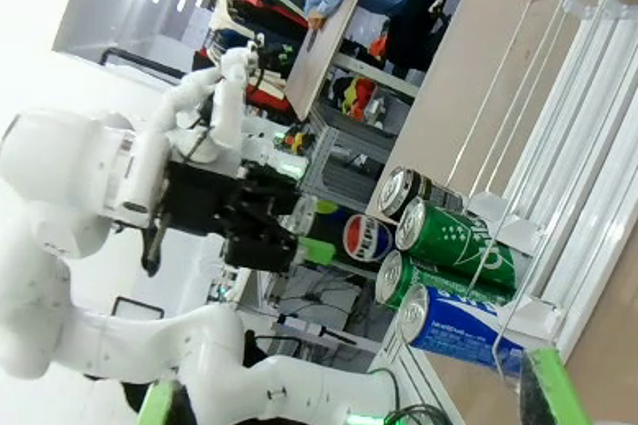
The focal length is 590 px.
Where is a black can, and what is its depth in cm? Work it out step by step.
Position in the image: (404, 184)
Endpoints: (379, 193), (458, 193)
Apparent size = 458 - 379 = 79 px
Actual size ≈ 8.2 cm
Distance from the camera = focal length · actual size / apparent size = 590 · 8.2 / 79 = 61.2 cm
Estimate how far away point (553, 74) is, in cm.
68.2
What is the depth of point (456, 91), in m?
0.948
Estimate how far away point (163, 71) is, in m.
4.708
